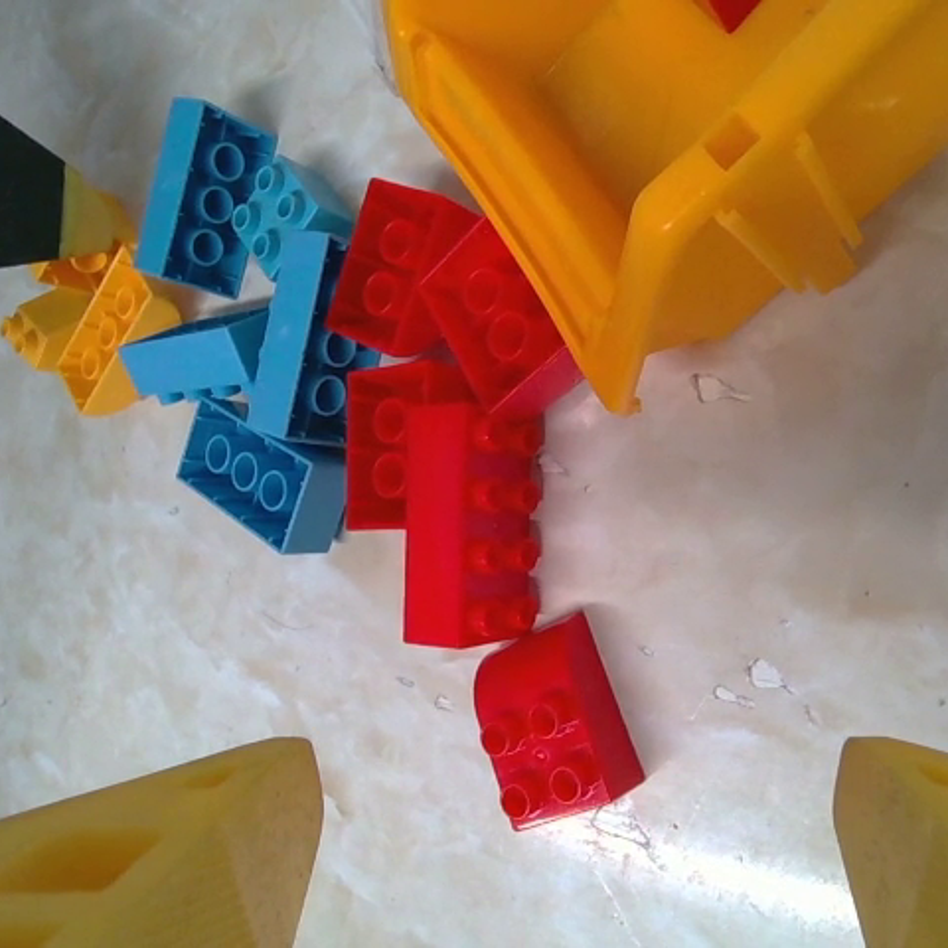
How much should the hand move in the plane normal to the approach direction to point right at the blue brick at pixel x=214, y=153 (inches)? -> left 5.0 inches, up 2.3 inches
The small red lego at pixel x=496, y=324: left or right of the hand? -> left
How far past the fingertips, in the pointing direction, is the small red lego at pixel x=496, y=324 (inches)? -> 5.4 inches
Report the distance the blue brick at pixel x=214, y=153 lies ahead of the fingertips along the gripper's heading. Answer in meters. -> 0.232 meters
